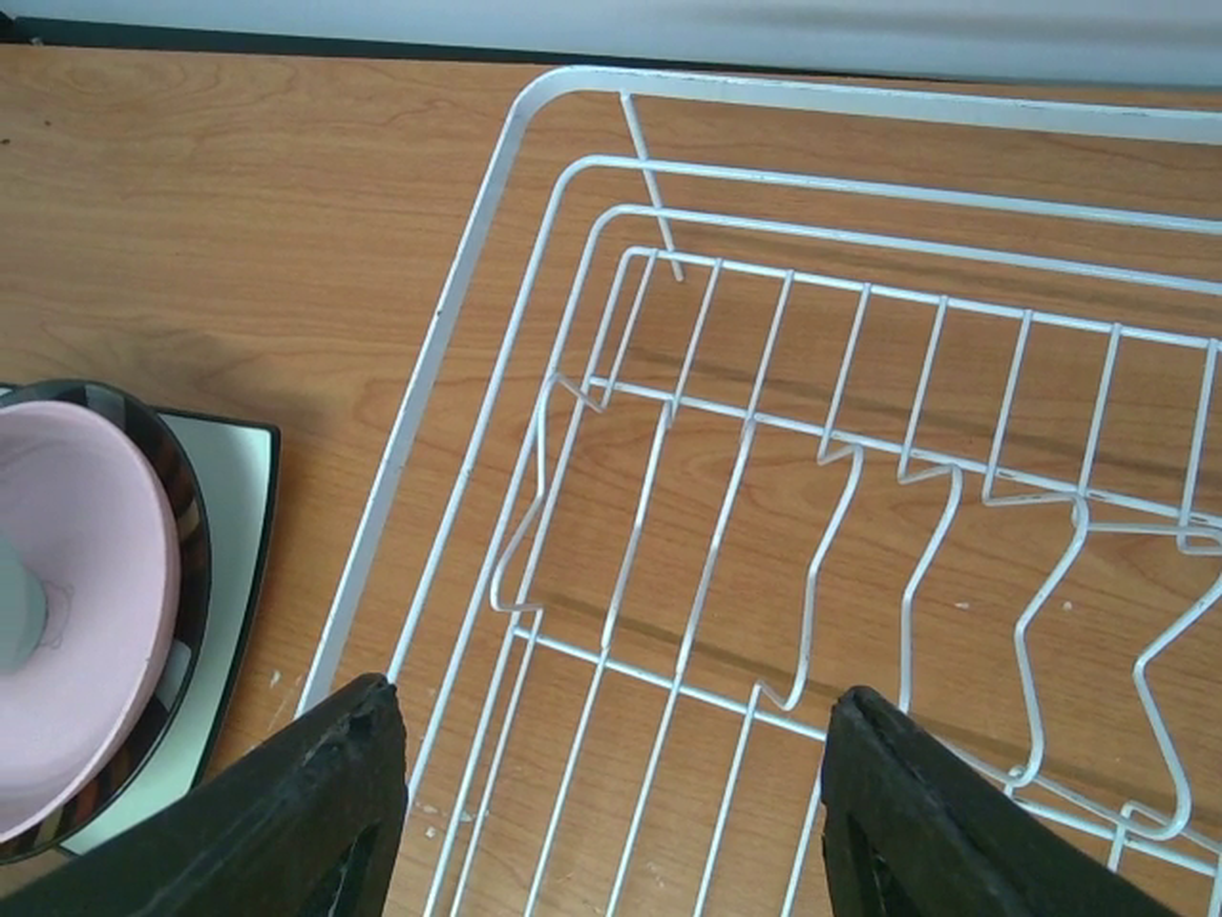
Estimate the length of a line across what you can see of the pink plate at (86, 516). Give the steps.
Real size ≈ 16.3 cm
Opposite edges: (89, 411), (89, 780)
Size in pixels = 780 - 411 = 369 px
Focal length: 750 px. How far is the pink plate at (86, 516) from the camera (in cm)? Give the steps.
Distance = focal length × real size / size in pixels = 750 × 16.3 / 369 = 33.1 cm
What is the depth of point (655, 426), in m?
0.331
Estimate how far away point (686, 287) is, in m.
0.343
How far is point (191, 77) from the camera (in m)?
0.472
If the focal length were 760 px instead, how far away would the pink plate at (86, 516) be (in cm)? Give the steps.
Distance = focal length × real size / size in pixels = 760 × 16.3 / 369 = 33.6 cm
